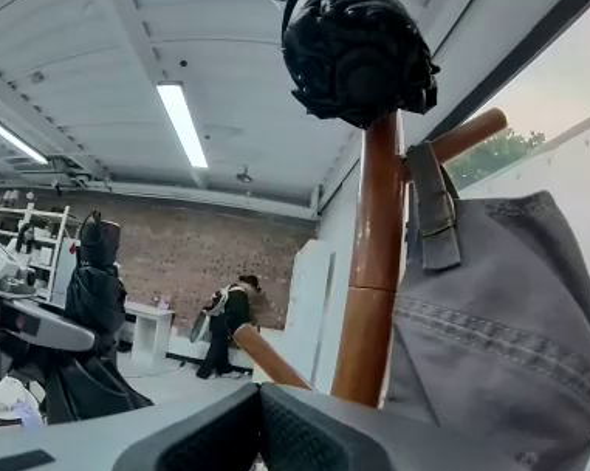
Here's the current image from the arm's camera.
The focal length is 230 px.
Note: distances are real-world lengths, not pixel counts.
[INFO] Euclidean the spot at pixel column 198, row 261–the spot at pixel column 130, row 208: 1.49 metres
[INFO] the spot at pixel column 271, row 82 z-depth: 1.82 metres
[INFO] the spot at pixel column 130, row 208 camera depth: 3.28 metres
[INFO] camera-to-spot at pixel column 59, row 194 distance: 2.94 metres
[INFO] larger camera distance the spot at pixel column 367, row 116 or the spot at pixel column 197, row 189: the spot at pixel column 197, row 189
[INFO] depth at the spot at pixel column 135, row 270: 3.07 metres
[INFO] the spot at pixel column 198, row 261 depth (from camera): 3.29 metres
